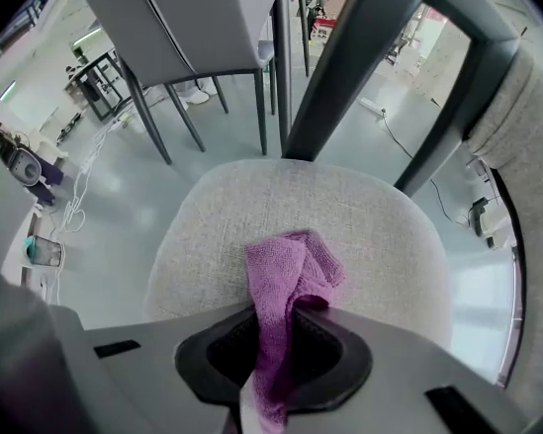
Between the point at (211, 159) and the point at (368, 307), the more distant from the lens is the point at (211, 159).
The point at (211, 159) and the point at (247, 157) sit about 193 millimeters from each other.
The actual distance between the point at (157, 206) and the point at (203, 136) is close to 470 millimeters.
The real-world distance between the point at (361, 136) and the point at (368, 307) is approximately 999 millimeters.
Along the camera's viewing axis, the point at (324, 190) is 138 millimeters out.
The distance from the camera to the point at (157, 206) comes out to 646 millimeters.
